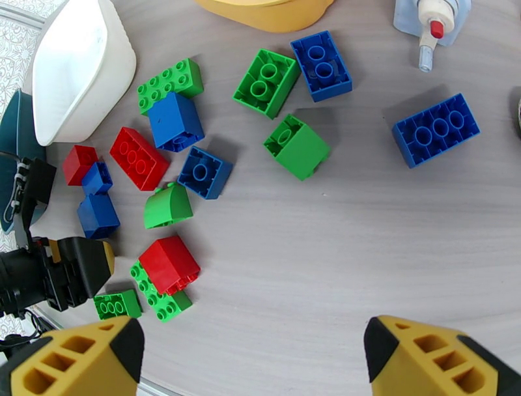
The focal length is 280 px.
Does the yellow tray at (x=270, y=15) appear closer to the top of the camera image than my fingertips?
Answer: Yes.
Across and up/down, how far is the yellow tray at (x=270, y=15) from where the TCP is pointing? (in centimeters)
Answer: Right: 1 centimeter, up: 13 centimeters.
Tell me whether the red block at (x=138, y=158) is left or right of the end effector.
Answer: Left.
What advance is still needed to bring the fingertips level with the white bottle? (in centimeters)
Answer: ~9 centimeters.
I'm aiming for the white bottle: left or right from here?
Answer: Right.
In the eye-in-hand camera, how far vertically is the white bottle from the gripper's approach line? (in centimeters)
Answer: Up: 13 centimeters.
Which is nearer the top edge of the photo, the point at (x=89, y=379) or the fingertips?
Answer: The fingertips are closer to the top edge than the point at (x=89, y=379).
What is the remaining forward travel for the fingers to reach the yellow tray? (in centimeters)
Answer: ~15 centimeters.
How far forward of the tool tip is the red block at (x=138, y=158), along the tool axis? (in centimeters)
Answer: ~17 centimeters.
